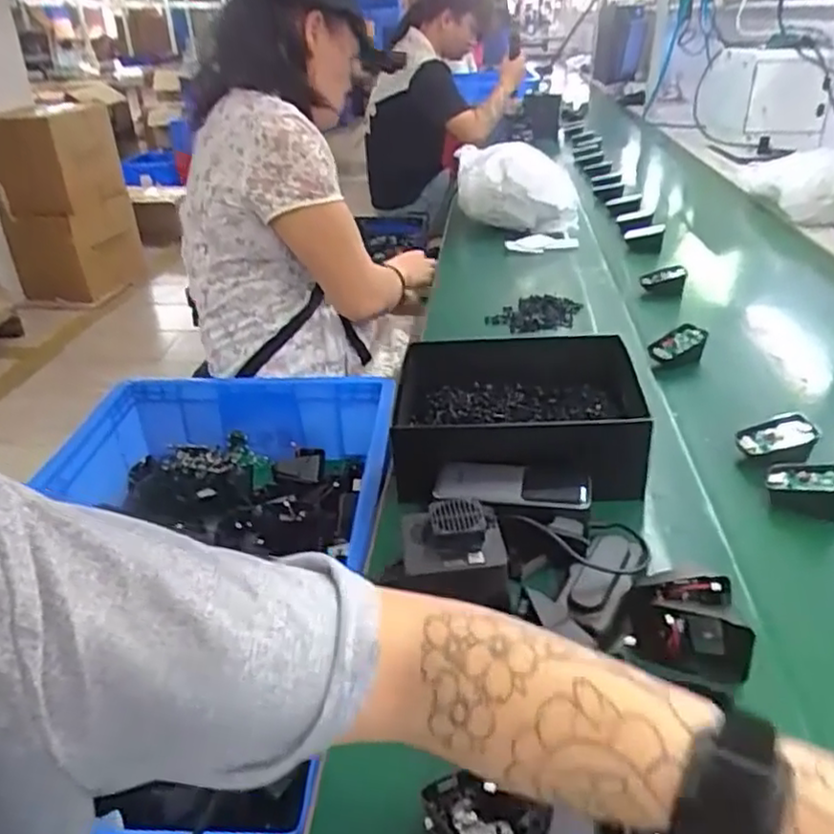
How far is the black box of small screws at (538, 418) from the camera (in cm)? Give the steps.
Endpoints: (392, 425), (653, 423)
Physical span ≈ 25.9 cm
Apparent span = √((653 - 392)² + (425 - 423)²) = 261 px
Focal length ≈ 690 px
Depth = focal length × physical span / apparent span = 690 × 25.9 / 261 = 68.5 cm
